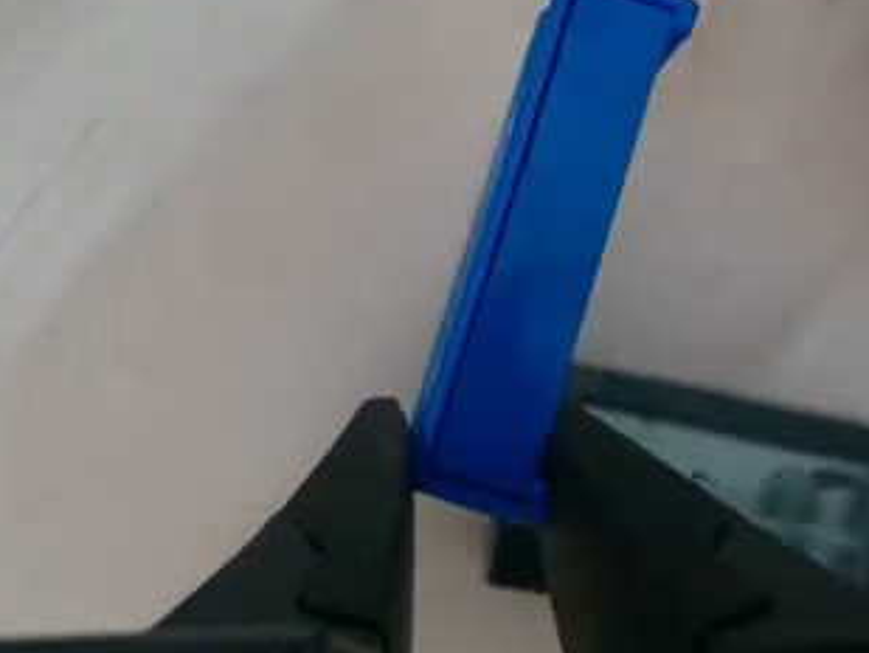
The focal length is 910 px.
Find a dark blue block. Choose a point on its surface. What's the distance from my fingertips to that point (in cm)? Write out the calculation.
Where the fingertips would meet: pixel (469, 433), depth ≈ 11.0 cm
Dark blue block: pixel (617, 23), depth ≈ 10.4 cm
Forward = object depth - fingertip depth = 10.4 - 11.0 = -0.6 cm
Right of the fingertips ≈ 1.6 cm
Down from the fingertips ≈ -4.7 cm
Distance = sqrt(forward^2 + right^2 + down^2) = sqrt((-0.6)^2 + 1.6^2 + (-4.7)^2) = 5.0 cm
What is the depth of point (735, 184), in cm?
15.4
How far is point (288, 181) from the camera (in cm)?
15.9
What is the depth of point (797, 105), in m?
0.156
